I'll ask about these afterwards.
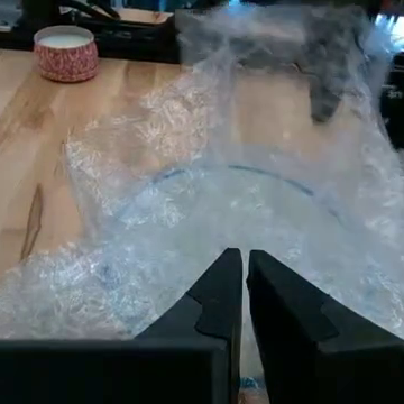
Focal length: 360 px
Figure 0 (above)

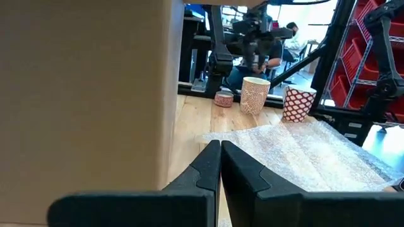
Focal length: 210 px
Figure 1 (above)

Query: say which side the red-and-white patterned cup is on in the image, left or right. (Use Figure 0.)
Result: left
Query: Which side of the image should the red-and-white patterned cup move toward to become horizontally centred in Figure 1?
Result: left
